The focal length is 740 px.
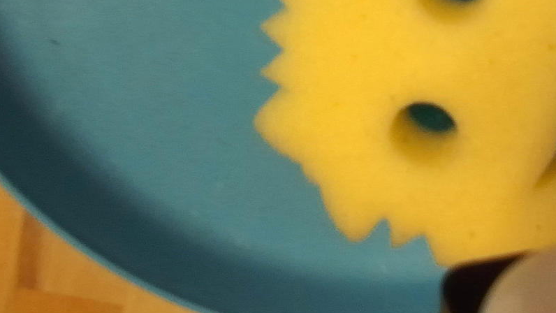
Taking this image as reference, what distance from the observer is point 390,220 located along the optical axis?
0.178 meters

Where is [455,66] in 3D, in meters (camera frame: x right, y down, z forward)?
(0.039, -0.020, 0.160)

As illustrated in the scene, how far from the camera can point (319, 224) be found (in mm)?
243

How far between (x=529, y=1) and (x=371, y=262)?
0.120 meters

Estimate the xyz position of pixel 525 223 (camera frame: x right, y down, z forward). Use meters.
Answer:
(0.058, 0.016, 0.170)

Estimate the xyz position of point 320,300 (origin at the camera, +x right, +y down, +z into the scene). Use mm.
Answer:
(14, 46, 244)

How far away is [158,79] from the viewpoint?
218mm

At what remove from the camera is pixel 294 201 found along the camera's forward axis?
0.781ft

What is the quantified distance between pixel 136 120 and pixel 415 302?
0.105 meters

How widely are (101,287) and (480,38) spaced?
16.4 cm

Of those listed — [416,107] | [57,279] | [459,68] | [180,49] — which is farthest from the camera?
[57,279]

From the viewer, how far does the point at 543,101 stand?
0.516 feet

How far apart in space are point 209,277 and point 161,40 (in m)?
0.075

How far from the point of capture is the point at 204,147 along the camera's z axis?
0.229 metres

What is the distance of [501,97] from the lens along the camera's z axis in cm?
16.0

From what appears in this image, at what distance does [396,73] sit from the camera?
16.4 cm

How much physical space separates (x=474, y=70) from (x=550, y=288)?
94 mm

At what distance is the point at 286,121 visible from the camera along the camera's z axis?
0.174 meters

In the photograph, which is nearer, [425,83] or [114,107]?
[425,83]

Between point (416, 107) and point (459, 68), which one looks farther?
point (416, 107)

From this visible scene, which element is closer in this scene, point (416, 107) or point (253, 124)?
point (416, 107)

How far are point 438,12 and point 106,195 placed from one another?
0.391 feet

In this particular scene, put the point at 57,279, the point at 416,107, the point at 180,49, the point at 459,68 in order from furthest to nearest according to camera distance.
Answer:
the point at 57,279 > the point at 180,49 > the point at 416,107 > the point at 459,68
